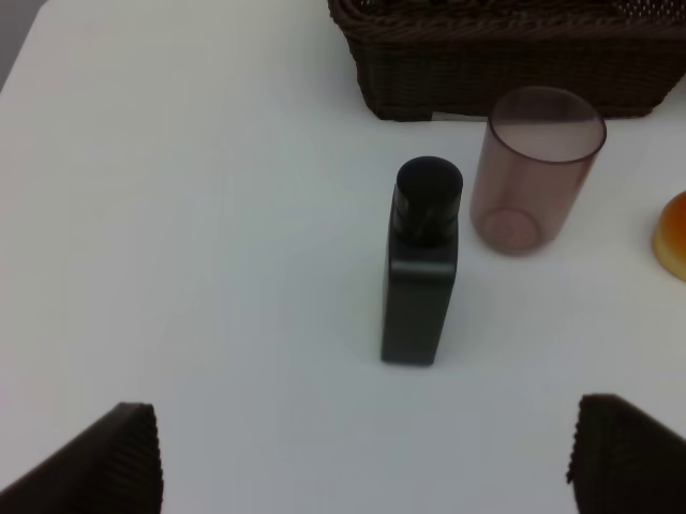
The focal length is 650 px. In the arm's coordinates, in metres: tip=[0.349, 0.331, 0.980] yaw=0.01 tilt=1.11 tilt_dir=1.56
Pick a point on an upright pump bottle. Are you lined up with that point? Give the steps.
Upright pump bottle: pixel (419, 277)
Where the gripper would land if lowered straight down: below the picture
Error right in the picture ≈ 0.039 m
Error up in the picture ≈ 0.141 m
Picture right, in the arm's axes = (cos(yaw), sin(yaw)) = (cos(0.01), sin(0.01)) = (1.000, 0.010)
Picture up, in the arm's axes = (-sin(yaw), cos(yaw)) = (-0.010, 1.000)
Move = error right × picture right + error up × picture up = 0.039 × (1.000, 0.010) + 0.141 × (-0.010, 1.000) = (0.038, 0.141) m
Target = tip + move = (0.349, 0.331) + (0.038, 0.141) = (0.387, 0.472) m
Distance to move = √(0.038² + 0.141²) = 0.146 m
Lined up (within 0.02 m)? 0.146 ≥ 0.02, so no
